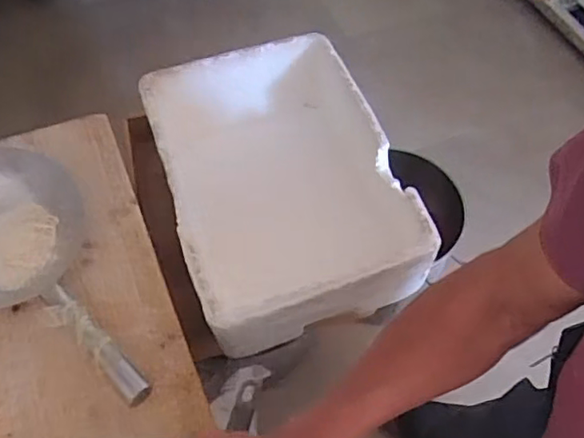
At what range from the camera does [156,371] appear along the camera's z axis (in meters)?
0.796

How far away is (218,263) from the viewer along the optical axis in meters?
0.998

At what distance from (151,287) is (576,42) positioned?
192.8cm

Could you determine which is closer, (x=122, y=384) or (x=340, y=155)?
(x=122, y=384)

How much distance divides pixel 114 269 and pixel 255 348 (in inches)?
9.84

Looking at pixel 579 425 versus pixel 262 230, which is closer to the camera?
pixel 579 425

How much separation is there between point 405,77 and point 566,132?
60.0cm

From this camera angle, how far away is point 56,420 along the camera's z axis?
0.764 m

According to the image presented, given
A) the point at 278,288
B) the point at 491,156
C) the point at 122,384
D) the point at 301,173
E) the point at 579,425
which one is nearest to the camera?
the point at 579,425

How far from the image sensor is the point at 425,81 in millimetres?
2042

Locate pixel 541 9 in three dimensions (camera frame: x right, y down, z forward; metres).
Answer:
(1.015, -0.852, 2.235)

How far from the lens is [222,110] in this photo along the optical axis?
41.84 inches

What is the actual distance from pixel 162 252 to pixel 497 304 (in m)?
0.765

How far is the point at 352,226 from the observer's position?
3.482ft

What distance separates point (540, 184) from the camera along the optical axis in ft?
6.417

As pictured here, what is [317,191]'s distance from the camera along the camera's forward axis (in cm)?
109.6

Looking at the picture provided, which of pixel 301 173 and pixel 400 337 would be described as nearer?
pixel 400 337

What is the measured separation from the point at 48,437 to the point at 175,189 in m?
0.435

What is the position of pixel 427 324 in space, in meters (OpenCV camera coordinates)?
(0.118, 0.091, 0.499)

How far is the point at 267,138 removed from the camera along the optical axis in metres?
1.096

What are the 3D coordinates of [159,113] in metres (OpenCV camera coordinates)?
(-0.232, -0.189, 1.015)

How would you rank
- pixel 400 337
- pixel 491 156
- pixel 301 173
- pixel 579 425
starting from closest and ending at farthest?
pixel 579 425
pixel 400 337
pixel 301 173
pixel 491 156

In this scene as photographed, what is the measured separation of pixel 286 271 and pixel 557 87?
1.496 meters
